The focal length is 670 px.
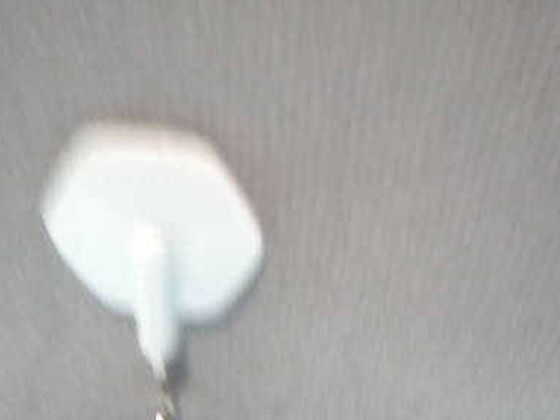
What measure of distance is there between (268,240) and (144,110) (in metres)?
0.03

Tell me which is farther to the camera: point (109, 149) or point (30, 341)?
point (30, 341)

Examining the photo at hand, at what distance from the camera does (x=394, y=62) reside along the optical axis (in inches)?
3.43

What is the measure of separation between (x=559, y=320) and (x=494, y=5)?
0.05 metres

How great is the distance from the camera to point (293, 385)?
0.12m

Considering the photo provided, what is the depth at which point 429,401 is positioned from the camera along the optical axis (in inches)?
4.75

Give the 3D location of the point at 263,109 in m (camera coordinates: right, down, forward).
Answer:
(-0.002, -0.014, 0.094)

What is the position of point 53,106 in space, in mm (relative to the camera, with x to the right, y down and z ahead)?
(-32, -15, 98)

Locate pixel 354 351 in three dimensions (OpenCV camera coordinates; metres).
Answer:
(0.013, 0.025, 0.116)

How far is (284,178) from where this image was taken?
0.325ft

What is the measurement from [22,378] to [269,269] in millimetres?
56

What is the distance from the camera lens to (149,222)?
10.6 centimetres

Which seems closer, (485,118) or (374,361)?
(485,118)

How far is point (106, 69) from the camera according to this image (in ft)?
0.31

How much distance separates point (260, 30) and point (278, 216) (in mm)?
29

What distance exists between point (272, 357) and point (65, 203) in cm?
4.4

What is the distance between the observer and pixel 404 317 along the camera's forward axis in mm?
111

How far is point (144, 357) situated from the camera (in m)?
0.12

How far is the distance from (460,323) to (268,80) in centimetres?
5.2

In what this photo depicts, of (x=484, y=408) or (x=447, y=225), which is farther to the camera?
(x=484, y=408)

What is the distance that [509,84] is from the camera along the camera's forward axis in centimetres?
8.6
